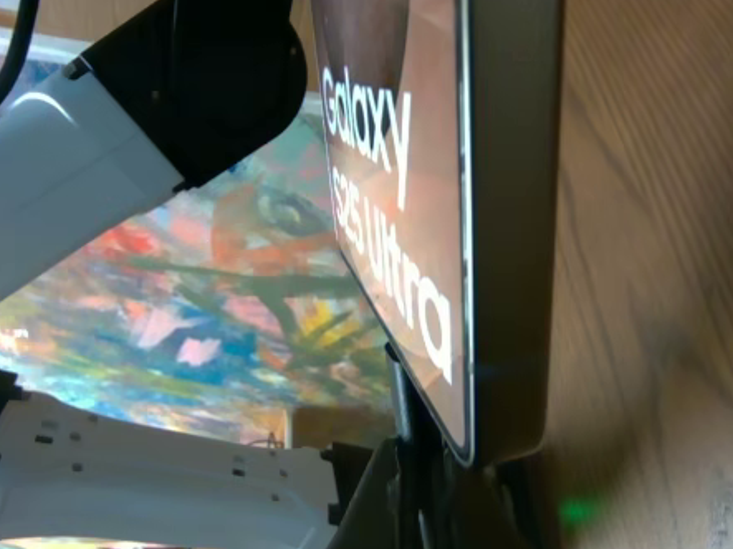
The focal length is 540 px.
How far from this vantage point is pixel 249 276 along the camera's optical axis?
1.079 meters

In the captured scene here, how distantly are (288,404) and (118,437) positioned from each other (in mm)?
1296

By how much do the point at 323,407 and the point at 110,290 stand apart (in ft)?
2.524

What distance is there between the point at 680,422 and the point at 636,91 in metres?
0.207

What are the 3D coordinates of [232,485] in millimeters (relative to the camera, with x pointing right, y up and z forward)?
(-83, -133, 342)

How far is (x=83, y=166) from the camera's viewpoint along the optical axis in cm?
20.8

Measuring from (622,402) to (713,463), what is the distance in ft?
0.230

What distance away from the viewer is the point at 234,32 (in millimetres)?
185

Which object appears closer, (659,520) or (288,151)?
(659,520)

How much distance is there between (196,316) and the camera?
1175 mm

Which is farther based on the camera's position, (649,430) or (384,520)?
(649,430)

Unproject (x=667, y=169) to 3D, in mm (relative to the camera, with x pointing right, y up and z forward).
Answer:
(177, 62, 302)

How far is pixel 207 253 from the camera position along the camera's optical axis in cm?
101.1

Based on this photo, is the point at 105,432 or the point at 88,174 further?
the point at 105,432

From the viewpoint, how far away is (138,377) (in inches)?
54.79

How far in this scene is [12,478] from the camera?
302mm

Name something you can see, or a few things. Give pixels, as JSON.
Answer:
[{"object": "phone", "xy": [397, 200]}]

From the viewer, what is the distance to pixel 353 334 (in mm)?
1301
